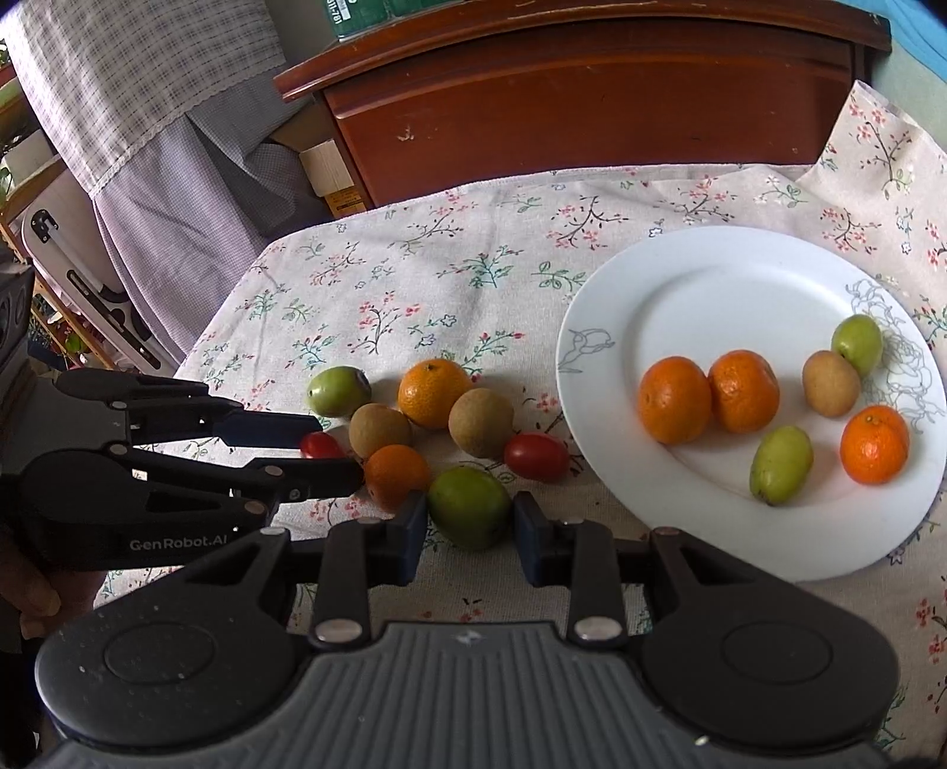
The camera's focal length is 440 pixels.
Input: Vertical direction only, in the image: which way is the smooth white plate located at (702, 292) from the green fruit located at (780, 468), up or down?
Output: Up
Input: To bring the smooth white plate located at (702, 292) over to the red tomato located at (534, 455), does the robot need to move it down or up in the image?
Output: Down
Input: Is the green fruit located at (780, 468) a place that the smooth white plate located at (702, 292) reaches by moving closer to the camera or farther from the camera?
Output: Closer
